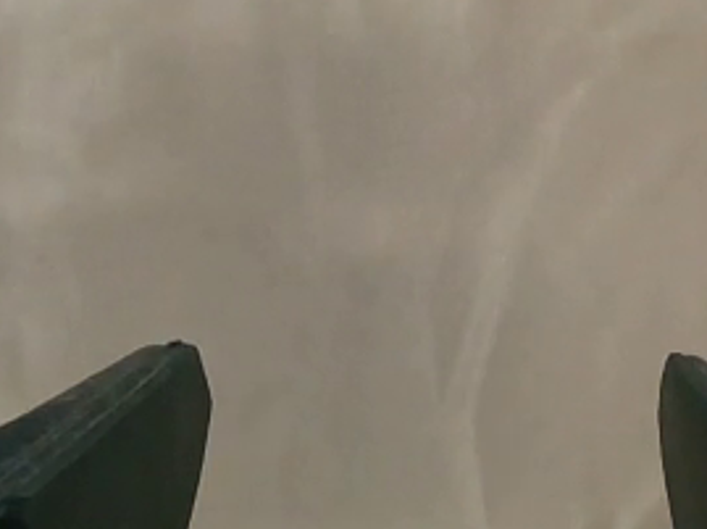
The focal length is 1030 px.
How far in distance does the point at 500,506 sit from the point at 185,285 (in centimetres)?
10.8

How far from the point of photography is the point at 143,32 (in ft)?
0.816

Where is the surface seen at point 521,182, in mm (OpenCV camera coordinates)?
(46, -22, 275)

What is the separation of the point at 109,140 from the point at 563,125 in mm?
117

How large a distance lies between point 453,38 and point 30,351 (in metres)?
0.130

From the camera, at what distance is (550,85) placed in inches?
10.74

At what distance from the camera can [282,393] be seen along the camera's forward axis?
0.888 ft

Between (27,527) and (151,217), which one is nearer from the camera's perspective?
(27,527)

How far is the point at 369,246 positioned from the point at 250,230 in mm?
31

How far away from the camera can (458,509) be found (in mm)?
287

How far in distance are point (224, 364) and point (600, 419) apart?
0.109 metres

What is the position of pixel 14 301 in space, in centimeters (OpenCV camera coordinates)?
(-8.0, 0.9, 25.3)

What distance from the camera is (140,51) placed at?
0.249 meters

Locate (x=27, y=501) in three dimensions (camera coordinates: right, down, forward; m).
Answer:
(-0.028, 0.021, 0.094)

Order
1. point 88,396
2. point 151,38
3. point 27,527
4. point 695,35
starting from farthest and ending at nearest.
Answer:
point 695,35
point 151,38
point 88,396
point 27,527

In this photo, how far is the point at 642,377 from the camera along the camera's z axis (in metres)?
0.293

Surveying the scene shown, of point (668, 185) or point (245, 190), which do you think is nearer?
point (245, 190)

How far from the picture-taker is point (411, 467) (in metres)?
0.282

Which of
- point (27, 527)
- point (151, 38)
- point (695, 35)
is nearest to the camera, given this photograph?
point (27, 527)

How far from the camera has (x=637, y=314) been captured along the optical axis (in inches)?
11.40

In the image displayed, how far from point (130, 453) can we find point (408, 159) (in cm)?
16.0

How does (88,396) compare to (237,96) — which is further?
(237,96)

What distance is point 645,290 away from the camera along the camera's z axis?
289 millimetres
